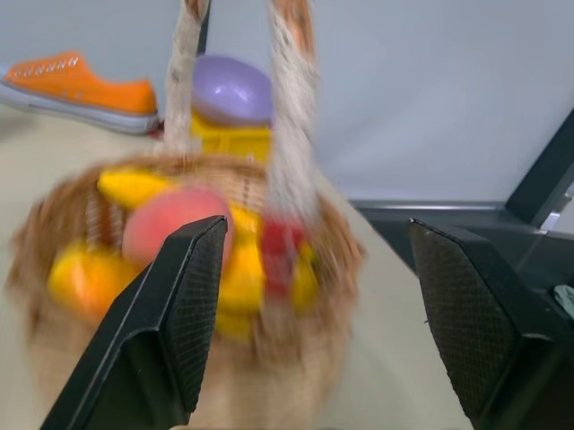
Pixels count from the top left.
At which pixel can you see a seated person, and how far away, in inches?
no seated person in this image
Compute the depth of the spot at (479,370) in camera coordinates.
2.6 in
Depth estimate for the spot at (442,313), please.
3.2 in
